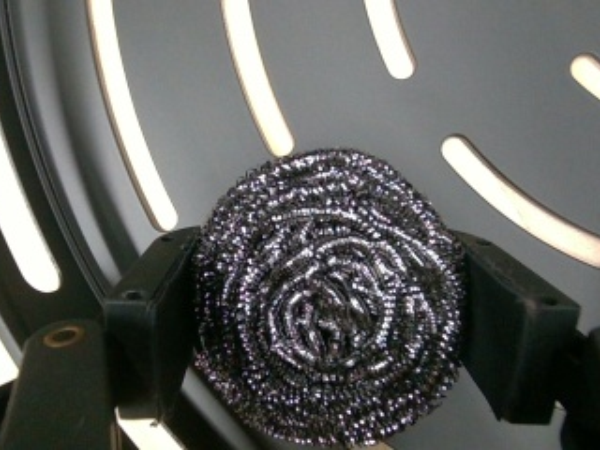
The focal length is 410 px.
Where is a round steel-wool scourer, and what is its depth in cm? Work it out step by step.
Pixel: (330, 278)
Opposite edges: (199, 298), (462, 298)
Span in pixels = 462 - 199 = 263 px
Real span ~ 4.7 cm
Distance = focal length * real span / span in pixels = 410 * 4.7 / 263 = 7.3 cm
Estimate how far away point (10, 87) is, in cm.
12.3
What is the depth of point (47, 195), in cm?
12.1
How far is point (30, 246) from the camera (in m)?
0.12
